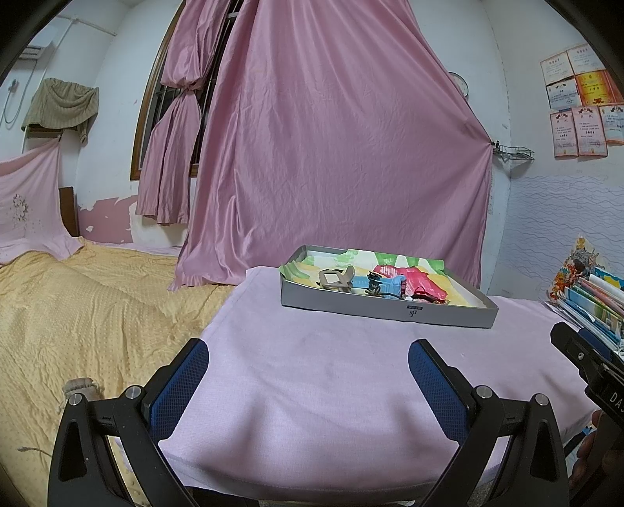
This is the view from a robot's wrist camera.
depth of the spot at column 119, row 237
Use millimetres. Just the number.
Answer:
1454
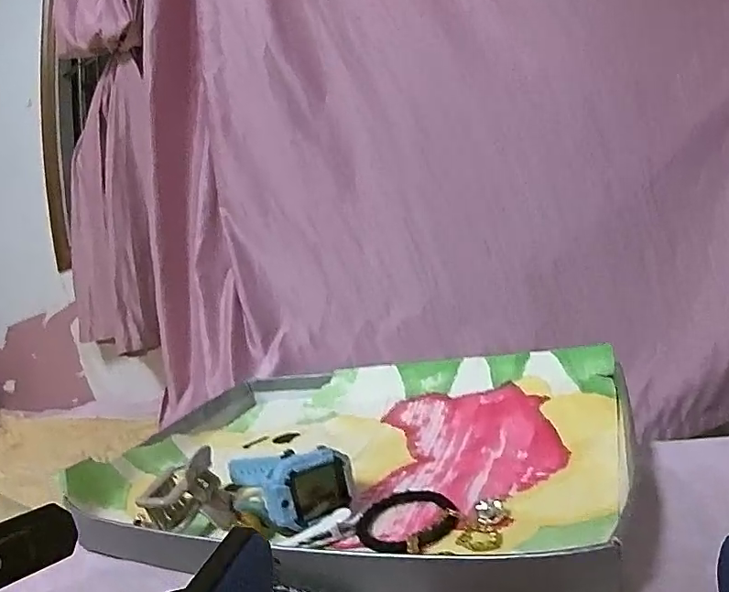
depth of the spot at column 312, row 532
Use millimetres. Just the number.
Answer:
283
